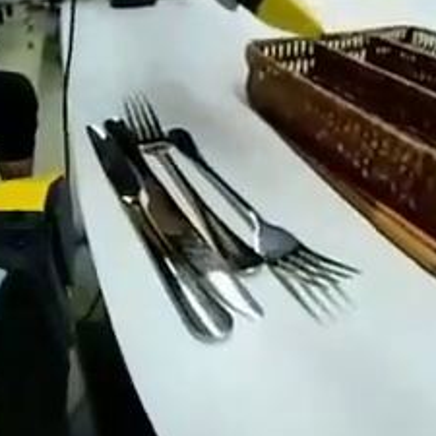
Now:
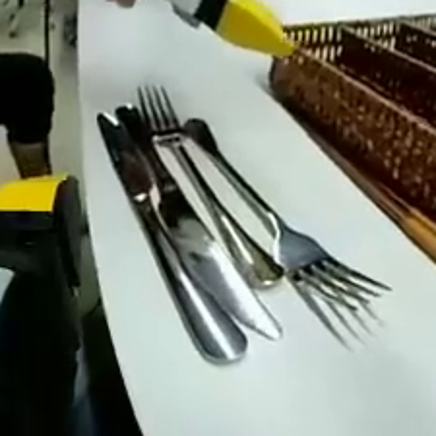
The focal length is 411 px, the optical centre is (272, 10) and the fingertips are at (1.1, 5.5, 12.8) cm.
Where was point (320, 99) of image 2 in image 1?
[293, 108]
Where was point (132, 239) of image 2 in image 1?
[125, 236]
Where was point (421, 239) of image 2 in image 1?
[387, 229]
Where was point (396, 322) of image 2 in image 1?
[366, 303]
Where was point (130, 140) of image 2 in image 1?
[119, 149]
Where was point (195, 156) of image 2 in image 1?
[179, 161]
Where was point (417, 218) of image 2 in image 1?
[383, 210]
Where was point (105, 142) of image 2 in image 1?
[95, 151]
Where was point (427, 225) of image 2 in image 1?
[392, 217]
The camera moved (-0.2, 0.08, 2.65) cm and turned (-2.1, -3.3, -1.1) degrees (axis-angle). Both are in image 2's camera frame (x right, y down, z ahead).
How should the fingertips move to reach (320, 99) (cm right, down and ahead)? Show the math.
Same point in image 1: (293, 108)
Lens distortion: small
Without the rotation = (293, 108) rotated by (2.1, 3.3, 1.1) degrees = (315, 93)
Disparity in y = 93 - 99 = -6 px, too small to triangulate
Depth: about 31.2 cm
Right of the camera: about 3.7 cm
Down from the camera: about 6.9 cm
Offset = (right, down, depth) - fingertips = (3.7, 6.9, 31.2) - (1.1, 5.5, 12.8) = (2.6, 1.4, 18.4) cm
Between the fingers? no
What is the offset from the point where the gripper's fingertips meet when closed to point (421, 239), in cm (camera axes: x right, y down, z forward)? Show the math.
Same point in image 1: (387, 229)
Lens distortion: too large to triangulate
Depth: about 18.8 cm
Right of the camera: about 8.1 cm
Down from the camera: about 12.5 cm
Offset = (right, down, depth) - fingertips = (8.1, 12.5, 18.8) - (1.1, 5.5, 12.8) = (7.0, 7.0, 6.0) cm
Between the fingers? no
